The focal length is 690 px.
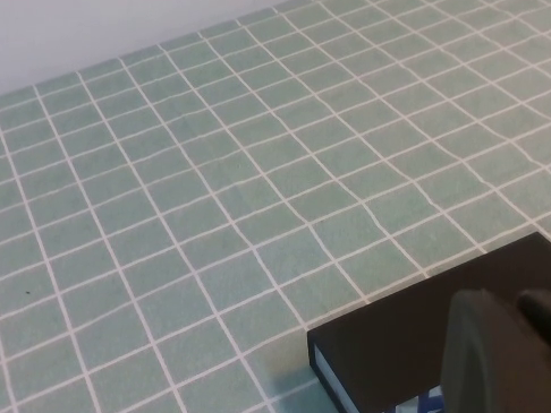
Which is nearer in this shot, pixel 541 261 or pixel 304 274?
pixel 541 261

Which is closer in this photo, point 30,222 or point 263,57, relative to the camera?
point 30,222

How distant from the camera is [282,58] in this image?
74.6 centimetres

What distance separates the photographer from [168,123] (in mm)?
675

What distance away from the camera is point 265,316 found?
1.591 feet

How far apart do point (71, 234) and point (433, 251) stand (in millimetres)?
292

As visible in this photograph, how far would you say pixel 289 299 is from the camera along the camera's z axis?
494 millimetres

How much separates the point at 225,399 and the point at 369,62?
41.2 centimetres

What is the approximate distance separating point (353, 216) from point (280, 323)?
4.62 inches

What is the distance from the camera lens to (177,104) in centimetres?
70.0

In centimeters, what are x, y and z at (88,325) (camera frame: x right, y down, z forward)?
(-13.6, 8.7, 49.6)

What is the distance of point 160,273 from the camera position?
1.725ft

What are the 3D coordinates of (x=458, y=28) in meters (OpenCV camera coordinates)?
(0.195, -0.191, 0.750)

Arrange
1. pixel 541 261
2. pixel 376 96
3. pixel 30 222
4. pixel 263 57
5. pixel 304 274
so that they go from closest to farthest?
pixel 541 261
pixel 304 274
pixel 30 222
pixel 376 96
pixel 263 57

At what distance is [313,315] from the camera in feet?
1.579

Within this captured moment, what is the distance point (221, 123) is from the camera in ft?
2.183

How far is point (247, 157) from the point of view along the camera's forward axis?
2.040 feet

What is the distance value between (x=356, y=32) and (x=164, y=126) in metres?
0.249

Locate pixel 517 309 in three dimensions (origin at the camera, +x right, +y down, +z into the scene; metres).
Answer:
(0.036, 0.015, 0.106)

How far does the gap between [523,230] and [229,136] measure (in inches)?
10.76

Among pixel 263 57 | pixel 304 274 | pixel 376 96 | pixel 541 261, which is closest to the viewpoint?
pixel 541 261

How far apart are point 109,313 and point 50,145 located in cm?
24.0
